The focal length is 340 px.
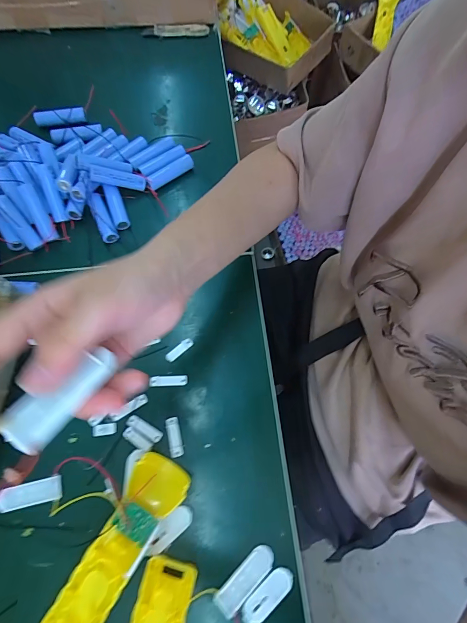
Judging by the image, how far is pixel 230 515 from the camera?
32.0 cm

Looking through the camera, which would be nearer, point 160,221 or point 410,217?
point 410,217

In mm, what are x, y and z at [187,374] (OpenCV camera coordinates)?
(-49, 68, 362)

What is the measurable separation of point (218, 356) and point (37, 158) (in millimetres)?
304

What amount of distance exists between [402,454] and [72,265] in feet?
1.426

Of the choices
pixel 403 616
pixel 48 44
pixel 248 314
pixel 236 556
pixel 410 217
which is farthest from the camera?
pixel 403 616

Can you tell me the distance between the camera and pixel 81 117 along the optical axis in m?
0.457

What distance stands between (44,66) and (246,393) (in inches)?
25.59

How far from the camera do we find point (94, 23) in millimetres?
498

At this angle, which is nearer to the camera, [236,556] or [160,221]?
[236,556]

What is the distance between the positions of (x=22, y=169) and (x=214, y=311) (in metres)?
0.273

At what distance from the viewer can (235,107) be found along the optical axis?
82.2cm

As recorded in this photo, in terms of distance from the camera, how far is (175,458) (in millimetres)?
331

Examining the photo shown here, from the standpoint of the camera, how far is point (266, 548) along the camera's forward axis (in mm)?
308

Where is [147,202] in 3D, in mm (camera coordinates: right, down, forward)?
(-110, -140, 431)

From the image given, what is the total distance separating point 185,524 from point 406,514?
0.251 metres

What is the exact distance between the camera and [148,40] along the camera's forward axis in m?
0.522

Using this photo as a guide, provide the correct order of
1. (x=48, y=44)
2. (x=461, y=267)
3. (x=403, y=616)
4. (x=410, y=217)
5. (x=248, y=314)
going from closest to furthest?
(x=461, y=267) < (x=410, y=217) < (x=248, y=314) < (x=48, y=44) < (x=403, y=616)

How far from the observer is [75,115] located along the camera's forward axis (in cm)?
45.1

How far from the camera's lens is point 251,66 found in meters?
0.756

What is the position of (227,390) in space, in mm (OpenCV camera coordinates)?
(-7, 86, 368)

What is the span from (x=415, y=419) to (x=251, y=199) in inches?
9.35

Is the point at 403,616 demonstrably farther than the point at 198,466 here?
Yes
